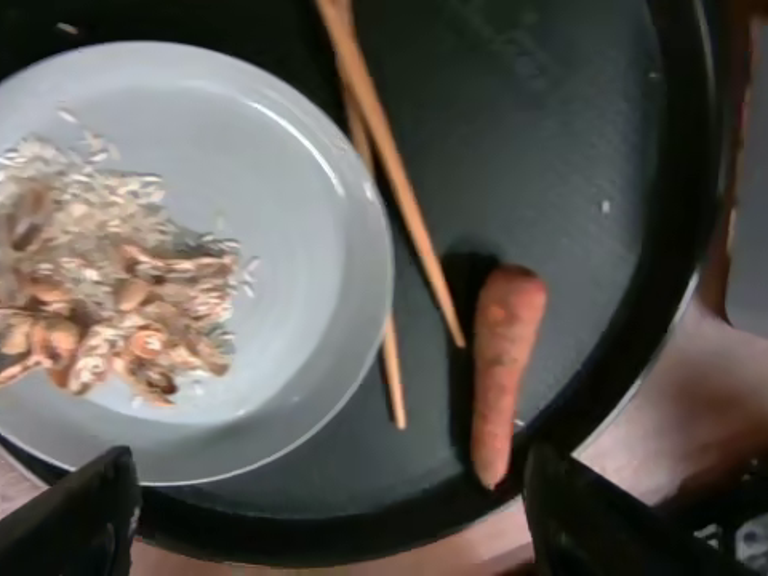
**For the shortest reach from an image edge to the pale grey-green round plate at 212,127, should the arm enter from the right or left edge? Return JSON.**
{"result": "left"}

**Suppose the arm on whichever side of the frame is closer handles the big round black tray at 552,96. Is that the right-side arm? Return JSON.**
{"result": "yes"}

